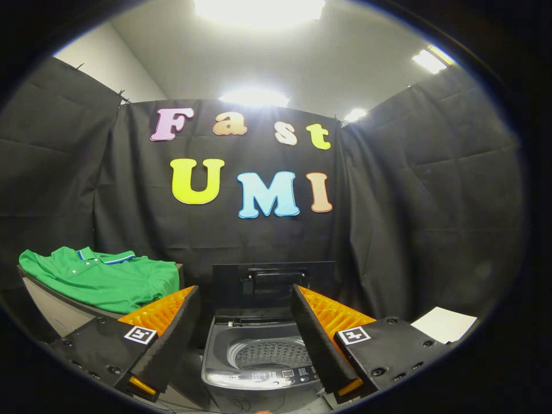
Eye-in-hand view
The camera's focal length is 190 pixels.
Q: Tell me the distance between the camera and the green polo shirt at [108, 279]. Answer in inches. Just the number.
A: 8.8
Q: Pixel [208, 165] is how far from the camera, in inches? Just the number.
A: 42.6
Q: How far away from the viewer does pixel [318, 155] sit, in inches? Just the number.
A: 51.9
